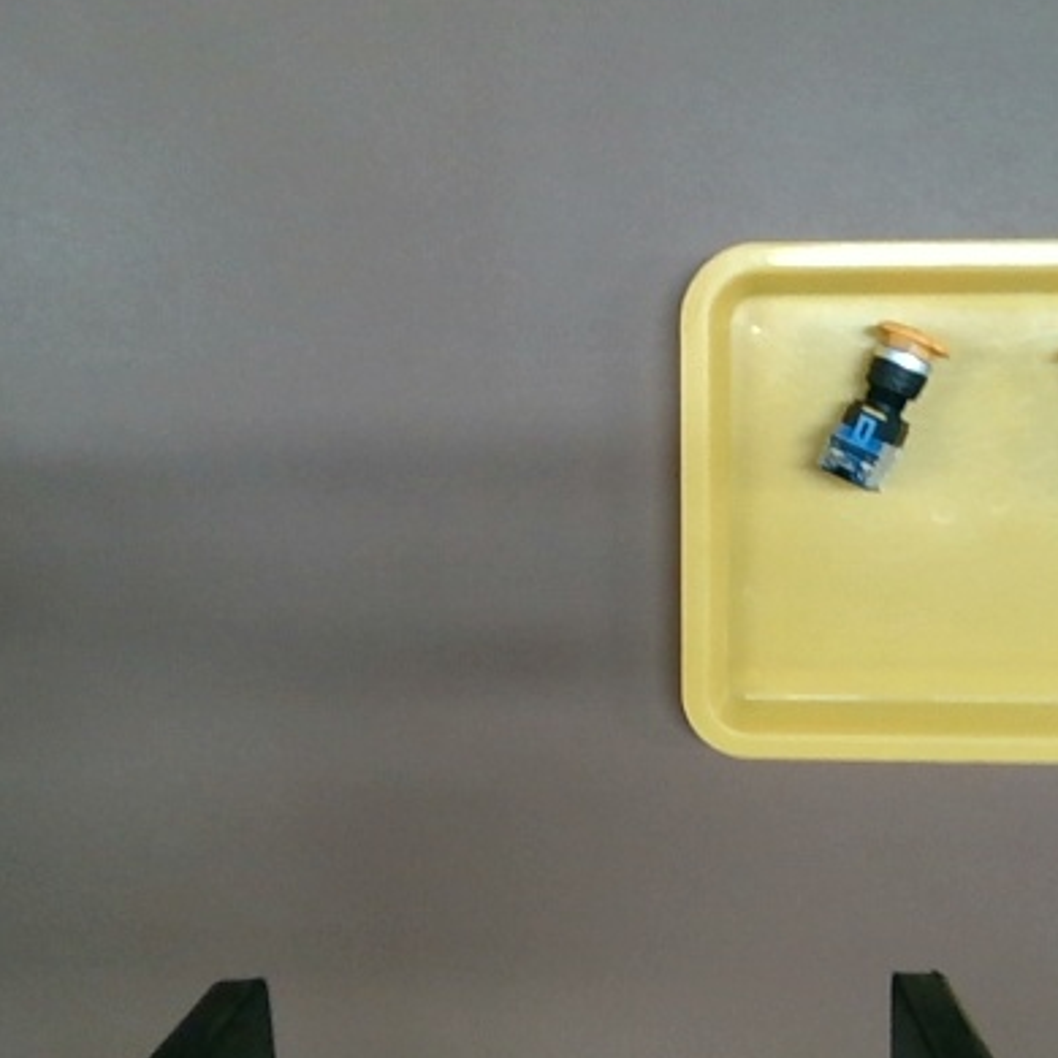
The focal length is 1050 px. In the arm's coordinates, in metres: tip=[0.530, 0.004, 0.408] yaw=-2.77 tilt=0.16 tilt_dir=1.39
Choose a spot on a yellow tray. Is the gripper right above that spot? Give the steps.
Yellow tray: pixel (999, 728)
Where the gripper would land: (688, 535)
Error right in the picture ≈ 0.166 m
Error up in the picture ≈ -0.105 m
Picture right, in the arm's axes = (cos(yaw), sin(yaw)) = (cos(-2.77), sin(-2.77)) = (-0.932, -0.363)
Picture up, in the arm's axes = (-sin(yaw), cos(yaw)) = (0.363, -0.932)
Move = error right · picture right + error up · picture up = 0.166 · (-0.932, -0.363) + (-0.105) · (0.363, -0.932) = (-0.193, 0.038) m
Goal = tip + move = (0.530, 0.004) + (-0.193, 0.038) = (0.337, 0.042) m
Length of the move = √((-0.193)² + 0.038²) = 0.197 m
Lined up (within 0.02 m)? 0.197 ≥ 0.02, so no
